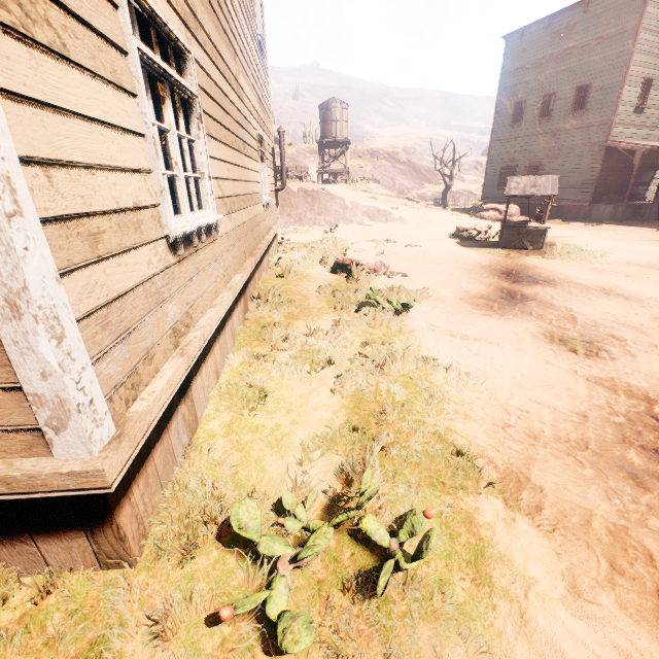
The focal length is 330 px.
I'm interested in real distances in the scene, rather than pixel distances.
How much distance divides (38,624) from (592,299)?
28.3 ft

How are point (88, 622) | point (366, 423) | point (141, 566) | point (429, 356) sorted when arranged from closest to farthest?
point (88, 622)
point (141, 566)
point (366, 423)
point (429, 356)

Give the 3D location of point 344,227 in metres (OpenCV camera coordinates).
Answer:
(0.79, -5.41, 17.41)

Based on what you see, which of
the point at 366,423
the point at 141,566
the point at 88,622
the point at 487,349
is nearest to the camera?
the point at 88,622

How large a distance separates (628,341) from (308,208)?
1575 centimetres

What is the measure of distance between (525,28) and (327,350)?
92.1 feet

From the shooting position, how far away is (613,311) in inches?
235

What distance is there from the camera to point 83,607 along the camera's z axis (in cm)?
186

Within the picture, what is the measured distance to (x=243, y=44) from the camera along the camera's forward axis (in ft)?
20.3

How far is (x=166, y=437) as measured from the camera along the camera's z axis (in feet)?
8.36

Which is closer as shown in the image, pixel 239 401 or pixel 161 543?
pixel 161 543

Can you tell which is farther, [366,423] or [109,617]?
[366,423]

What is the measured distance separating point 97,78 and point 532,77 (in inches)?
1100

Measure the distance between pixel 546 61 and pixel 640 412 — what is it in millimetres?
25892

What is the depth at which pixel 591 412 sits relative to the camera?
3373mm

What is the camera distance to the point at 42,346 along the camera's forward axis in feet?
4.25

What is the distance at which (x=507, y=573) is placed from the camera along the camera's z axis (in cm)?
199

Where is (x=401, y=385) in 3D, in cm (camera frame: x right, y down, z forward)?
(83, 65, 384)

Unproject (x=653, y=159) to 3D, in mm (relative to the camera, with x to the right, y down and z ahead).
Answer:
(19748, -10392, 20094)

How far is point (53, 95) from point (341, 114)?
31.7 meters

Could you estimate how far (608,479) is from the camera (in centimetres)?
262

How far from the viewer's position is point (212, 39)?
13.0 feet

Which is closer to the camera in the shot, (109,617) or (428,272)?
(109,617)
